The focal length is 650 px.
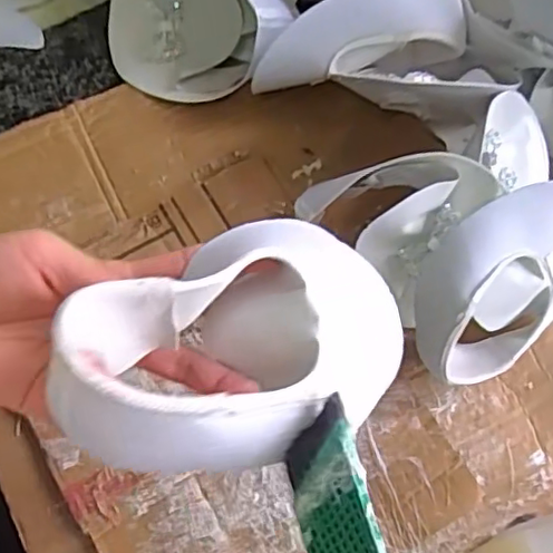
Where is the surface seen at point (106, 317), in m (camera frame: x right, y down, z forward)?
(-0.066, 0.017, 0.258)

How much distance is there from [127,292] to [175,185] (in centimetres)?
31.9

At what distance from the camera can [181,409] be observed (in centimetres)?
23.7

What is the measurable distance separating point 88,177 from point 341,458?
1.303 ft

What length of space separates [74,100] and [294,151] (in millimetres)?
197

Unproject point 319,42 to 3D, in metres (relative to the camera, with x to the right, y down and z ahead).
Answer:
(0.033, -0.174, 0.526)

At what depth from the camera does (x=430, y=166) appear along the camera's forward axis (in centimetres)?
46.3

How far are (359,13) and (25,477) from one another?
1.396 feet

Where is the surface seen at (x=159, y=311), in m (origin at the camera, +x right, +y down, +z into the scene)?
(-0.048, 0.016, 0.275)

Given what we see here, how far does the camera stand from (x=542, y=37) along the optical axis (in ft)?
1.68

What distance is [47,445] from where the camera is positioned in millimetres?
478

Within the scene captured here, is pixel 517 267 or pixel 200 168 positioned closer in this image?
pixel 517 267

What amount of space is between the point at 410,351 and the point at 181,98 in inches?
11.44

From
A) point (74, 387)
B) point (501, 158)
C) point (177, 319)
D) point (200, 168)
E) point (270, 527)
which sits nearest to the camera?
point (74, 387)

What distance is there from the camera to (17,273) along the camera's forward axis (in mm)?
286

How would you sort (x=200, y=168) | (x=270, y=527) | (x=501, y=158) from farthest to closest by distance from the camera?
(x=200, y=168)
(x=501, y=158)
(x=270, y=527)

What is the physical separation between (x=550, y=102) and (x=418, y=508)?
36.3 cm

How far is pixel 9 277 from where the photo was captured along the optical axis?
0.29 metres

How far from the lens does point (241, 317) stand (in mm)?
302

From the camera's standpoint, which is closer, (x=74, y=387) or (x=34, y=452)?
(x=74, y=387)

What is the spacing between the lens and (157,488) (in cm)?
46.4

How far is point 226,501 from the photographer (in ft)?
1.51

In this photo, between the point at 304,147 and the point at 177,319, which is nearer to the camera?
the point at 177,319
